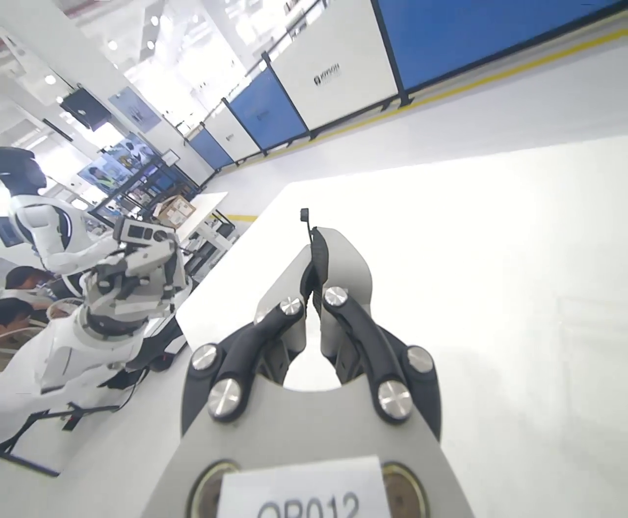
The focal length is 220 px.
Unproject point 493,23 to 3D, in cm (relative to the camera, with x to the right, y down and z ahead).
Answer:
(114.1, -151.3, 150.2)

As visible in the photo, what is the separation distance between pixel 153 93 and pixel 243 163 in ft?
5.623

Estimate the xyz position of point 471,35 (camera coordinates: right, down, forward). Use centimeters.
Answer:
(104.7, -152.2, 160.1)

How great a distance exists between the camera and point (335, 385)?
28.4 cm

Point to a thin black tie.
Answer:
(304, 215)

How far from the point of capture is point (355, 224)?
46.8 cm

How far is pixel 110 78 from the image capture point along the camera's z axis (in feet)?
9.950

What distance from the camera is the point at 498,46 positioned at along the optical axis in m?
1.585

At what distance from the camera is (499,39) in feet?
5.087

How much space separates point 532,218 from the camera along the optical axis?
0.284 m

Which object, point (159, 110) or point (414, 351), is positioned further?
point (159, 110)

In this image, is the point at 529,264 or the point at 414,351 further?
the point at 529,264

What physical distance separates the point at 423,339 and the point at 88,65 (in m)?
4.871

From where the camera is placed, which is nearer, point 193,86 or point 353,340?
point 353,340

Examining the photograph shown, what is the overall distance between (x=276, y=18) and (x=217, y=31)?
3.490ft

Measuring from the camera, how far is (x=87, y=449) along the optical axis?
5.036ft

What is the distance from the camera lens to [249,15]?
356.3 cm

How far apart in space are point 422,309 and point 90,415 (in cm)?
289.2
